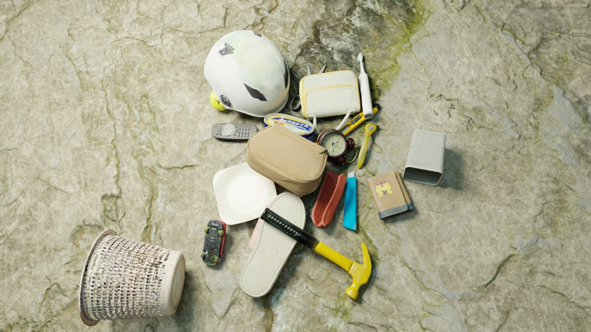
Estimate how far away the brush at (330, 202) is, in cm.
107.2
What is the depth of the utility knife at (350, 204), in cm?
109.7
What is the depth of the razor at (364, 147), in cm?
114.0
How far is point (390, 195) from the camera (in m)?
1.06
